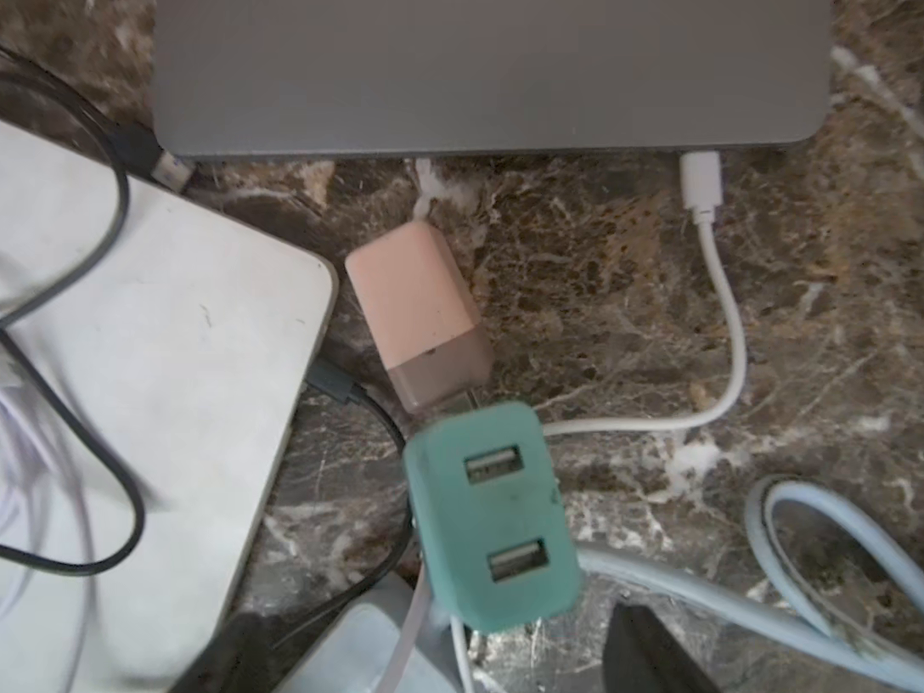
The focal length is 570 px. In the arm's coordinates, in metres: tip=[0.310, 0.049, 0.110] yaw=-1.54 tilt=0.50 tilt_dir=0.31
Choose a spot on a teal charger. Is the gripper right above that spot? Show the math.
Teal charger: at (490, 517)
Where the gripper would land: (473, 531)
Error right in the image ≈ 0.004 m
Error up in the image ≈ 0.003 m
Image right, in the arm's axes = (cos(yaw), sin(yaw)) = (cos(-1.54), sin(-1.54)) = (0.031, -1.000)
Image up, in the arm's axes = (-sin(yaw), cos(yaw)) = (1.000, 0.031)
Move = error right × image right + error up × image up = 0.004 × (0.031, -1.000) + 0.003 × (1.000, 0.031) = (0.003, -0.004) m
Goal = tip + move = (0.310, 0.049) + (0.003, -0.004) = (0.313, 0.045) m
Distance to move = √(0.003² + (-0.004)²) = 0.005 m
Lined up (within 0.02 m)? 0.005 < 0.02, so yes
